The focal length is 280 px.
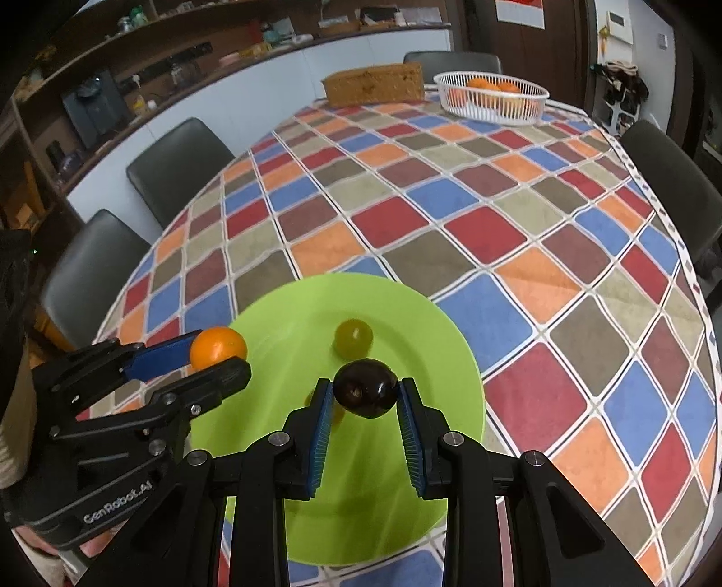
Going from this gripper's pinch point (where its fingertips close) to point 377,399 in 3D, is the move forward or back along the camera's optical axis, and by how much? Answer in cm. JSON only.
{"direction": "back", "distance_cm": 1.9}

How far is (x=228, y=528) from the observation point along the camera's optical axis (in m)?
0.145

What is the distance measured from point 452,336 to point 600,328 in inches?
5.58

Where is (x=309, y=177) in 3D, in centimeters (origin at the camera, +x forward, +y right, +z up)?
(37.9, -8.4, 20.1)

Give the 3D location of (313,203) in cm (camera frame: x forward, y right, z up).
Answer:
(33.4, -6.6, 13.7)

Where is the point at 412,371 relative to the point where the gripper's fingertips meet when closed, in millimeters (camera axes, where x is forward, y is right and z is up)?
(56, 31, -4)

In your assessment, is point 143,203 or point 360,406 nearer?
point 360,406

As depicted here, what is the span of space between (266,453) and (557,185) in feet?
1.354

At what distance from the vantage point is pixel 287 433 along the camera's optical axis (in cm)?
7.9

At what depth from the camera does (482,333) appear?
19.8 cm

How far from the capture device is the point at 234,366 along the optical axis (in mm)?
124

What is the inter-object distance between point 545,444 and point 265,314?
0.238m

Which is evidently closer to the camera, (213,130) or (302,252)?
(302,252)

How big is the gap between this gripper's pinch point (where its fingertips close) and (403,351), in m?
0.069

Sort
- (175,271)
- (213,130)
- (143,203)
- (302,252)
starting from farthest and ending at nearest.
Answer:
1. (213,130)
2. (143,203)
3. (175,271)
4. (302,252)

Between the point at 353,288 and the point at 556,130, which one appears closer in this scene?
the point at 353,288

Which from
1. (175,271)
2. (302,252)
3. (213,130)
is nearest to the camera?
(302,252)

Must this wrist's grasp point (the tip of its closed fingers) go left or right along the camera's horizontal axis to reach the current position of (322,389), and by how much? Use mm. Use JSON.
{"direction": "left", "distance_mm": 18}

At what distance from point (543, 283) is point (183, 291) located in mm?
399

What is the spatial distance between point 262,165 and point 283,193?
0.164 metres

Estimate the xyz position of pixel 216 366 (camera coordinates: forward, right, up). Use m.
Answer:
(0.118, -0.071, -0.026)

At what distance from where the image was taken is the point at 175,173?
0.697 meters

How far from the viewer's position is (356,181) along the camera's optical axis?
0.345m

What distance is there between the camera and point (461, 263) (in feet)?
0.779

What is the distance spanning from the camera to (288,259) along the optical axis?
0.930 feet

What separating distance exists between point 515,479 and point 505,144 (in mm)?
474

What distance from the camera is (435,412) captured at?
0.094 m
